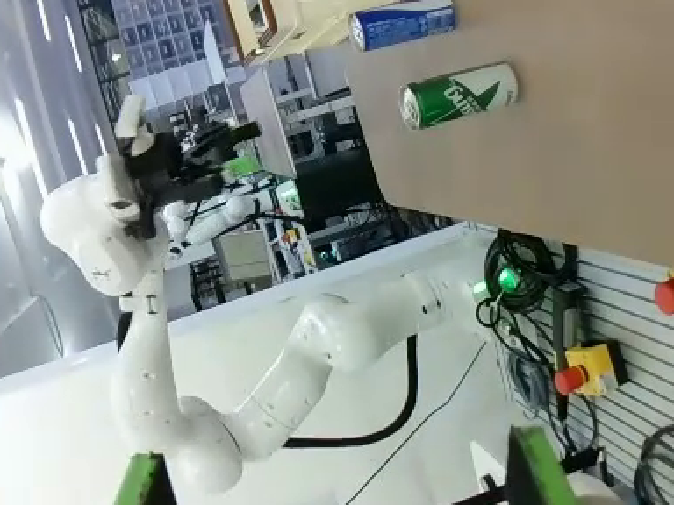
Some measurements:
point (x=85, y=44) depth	5471 millimetres
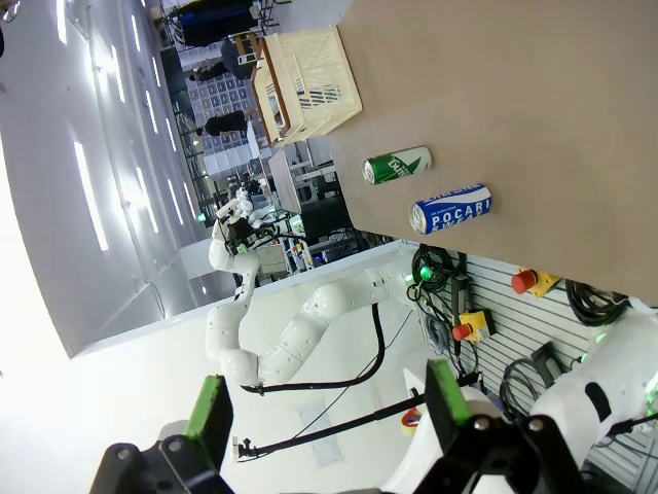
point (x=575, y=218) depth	419 millimetres
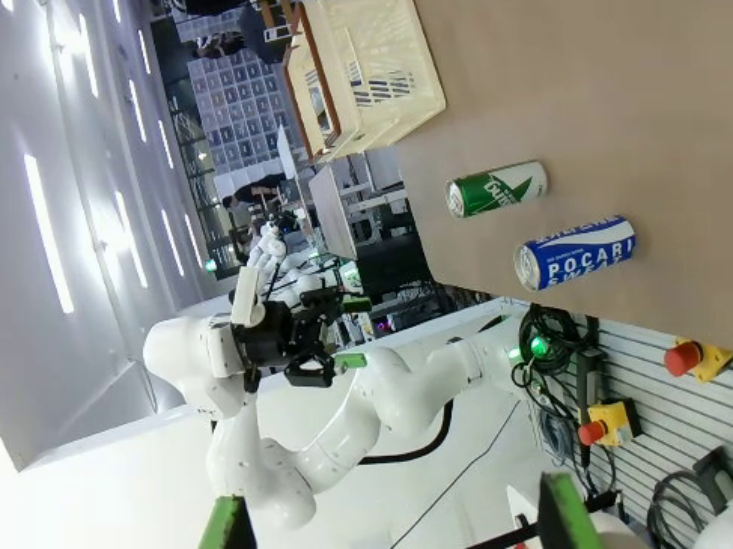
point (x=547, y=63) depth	636 millimetres
